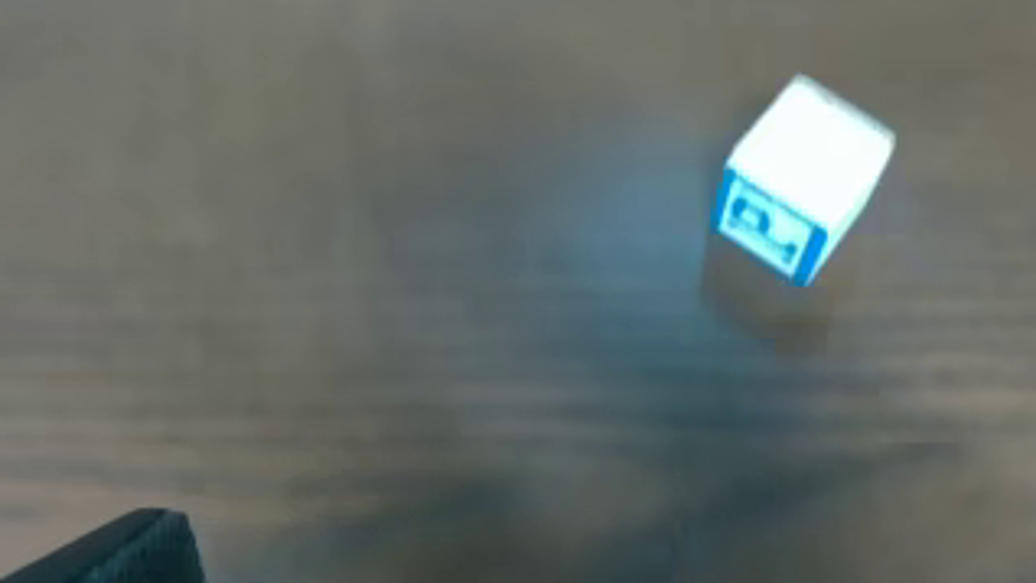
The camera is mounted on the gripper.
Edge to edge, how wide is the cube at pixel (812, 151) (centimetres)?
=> Looks like 3.1 cm.
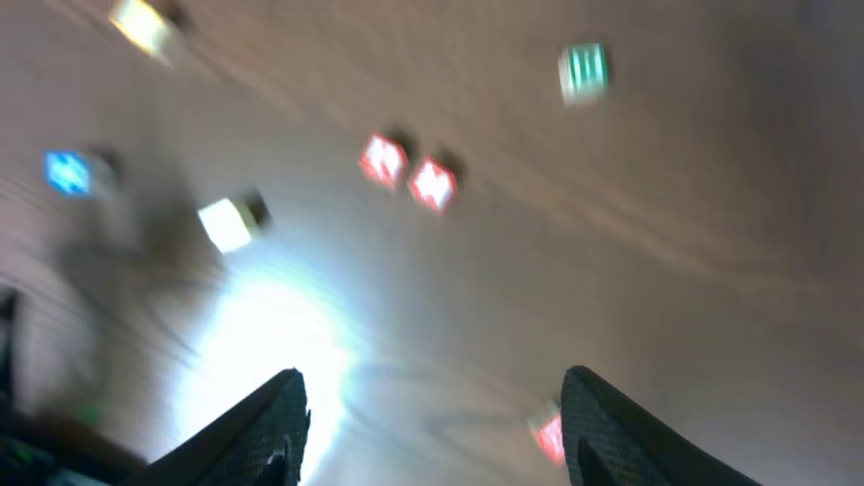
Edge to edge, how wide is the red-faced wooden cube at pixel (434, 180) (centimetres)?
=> Looks like 3.7 cm.
